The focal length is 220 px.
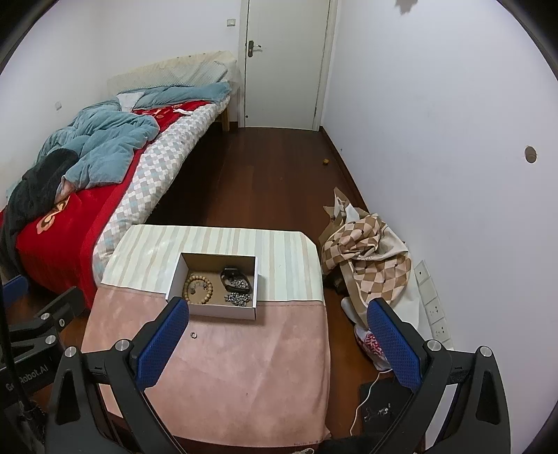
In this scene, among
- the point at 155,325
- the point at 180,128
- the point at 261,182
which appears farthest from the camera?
the point at 261,182

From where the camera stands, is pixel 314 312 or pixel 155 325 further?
pixel 314 312

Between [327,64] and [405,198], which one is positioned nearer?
[405,198]

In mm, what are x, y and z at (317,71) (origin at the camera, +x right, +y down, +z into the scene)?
(413, -1735, 1738)

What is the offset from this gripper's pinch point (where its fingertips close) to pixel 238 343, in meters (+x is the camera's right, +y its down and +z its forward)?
(-0.083, 0.181, 0.270)

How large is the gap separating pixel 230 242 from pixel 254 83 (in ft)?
6.836

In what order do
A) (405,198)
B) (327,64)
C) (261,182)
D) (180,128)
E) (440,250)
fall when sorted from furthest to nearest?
(327,64)
(261,182)
(180,128)
(405,198)
(440,250)

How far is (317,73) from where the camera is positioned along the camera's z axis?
175.9 cm

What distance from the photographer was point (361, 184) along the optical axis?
4.523 ft

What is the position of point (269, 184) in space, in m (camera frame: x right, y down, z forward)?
(-0.063, -0.383, 1.521)

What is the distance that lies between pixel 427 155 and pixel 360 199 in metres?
0.709

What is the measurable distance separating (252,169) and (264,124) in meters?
0.994

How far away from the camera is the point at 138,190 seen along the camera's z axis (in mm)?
672

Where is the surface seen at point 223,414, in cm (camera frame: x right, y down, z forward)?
(-10.2, 33.3, 29.4)

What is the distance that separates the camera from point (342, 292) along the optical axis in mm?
952

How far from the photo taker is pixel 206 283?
0.480 meters

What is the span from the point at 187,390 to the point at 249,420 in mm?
135

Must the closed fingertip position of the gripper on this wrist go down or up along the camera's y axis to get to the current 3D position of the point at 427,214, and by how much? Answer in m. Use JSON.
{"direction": "up", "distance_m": 0.131}

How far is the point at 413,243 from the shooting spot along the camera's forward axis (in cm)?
82.1

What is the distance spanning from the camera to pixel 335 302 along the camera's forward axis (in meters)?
0.948

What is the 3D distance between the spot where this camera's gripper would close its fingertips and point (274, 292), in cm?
36.7

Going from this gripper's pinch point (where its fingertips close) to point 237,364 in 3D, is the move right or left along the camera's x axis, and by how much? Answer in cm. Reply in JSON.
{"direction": "left", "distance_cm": 8.1}

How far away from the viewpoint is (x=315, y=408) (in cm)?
31.6

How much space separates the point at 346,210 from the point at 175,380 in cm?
98.3

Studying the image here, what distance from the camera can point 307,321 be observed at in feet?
1.450

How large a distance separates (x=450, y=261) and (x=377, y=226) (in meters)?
0.358

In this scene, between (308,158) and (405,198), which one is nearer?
(405,198)
